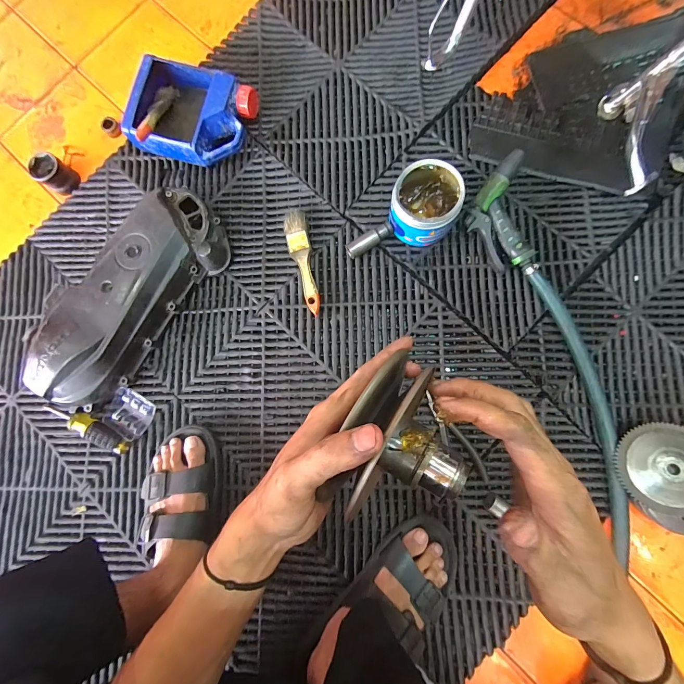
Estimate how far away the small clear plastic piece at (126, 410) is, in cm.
53.2
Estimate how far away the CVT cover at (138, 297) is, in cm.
52.0
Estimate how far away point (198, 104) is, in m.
0.519
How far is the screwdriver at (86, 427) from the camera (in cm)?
52.3
